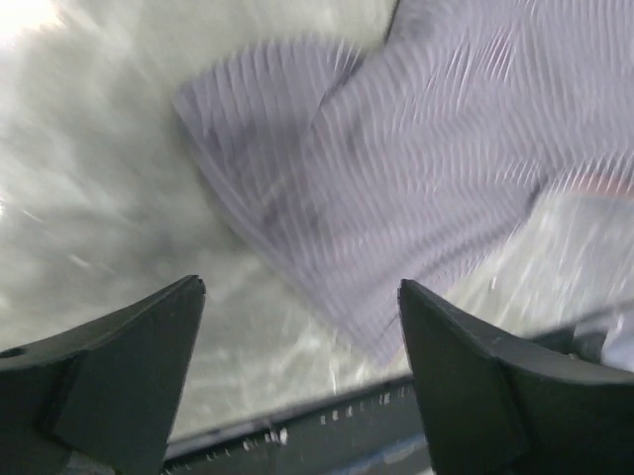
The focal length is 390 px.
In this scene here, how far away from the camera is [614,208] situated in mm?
440

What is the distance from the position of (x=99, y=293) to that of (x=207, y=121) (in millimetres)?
96

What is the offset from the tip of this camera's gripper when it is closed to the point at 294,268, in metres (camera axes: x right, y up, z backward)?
(-0.007, 0.000, -0.086)

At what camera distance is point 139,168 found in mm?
173

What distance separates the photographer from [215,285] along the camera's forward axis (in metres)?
0.212

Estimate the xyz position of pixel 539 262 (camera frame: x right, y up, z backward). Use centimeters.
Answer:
(22.6, -2.3, -38.8)

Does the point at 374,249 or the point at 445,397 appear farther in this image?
the point at 374,249

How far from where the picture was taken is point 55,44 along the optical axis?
0.145 metres

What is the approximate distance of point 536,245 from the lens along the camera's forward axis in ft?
1.230

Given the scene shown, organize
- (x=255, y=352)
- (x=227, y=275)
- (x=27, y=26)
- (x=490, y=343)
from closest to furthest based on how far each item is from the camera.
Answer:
(x=490, y=343) < (x=27, y=26) < (x=227, y=275) < (x=255, y=352)

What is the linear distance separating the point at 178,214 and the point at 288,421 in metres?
0.173

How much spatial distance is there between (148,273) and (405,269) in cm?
17.8

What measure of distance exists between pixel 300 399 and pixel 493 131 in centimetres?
23.9

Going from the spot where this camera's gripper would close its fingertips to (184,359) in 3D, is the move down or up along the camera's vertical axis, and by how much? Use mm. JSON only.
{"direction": "down", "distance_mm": 22}

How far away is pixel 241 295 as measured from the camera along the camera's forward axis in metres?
0.222

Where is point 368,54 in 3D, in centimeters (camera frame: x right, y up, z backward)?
(2.9, 10.3, -21.4)

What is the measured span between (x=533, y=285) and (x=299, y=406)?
275 millimetres

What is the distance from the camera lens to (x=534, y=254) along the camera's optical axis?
1.238 ft

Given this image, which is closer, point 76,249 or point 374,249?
point 76,249

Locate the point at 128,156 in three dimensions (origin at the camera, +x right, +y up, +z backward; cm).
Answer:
(-8.3, 3.7, -17.0)

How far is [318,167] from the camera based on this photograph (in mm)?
221

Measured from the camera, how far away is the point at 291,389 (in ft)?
0.875

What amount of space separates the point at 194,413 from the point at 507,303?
30.5 centimetres

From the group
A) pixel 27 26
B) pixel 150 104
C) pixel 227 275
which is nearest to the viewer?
pixel 27 26

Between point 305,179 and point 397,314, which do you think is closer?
point 305,179

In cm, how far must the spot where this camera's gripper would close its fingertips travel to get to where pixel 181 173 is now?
8.3

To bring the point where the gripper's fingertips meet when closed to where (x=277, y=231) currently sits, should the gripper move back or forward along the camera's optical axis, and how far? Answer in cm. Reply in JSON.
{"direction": "forward", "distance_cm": 7.2}
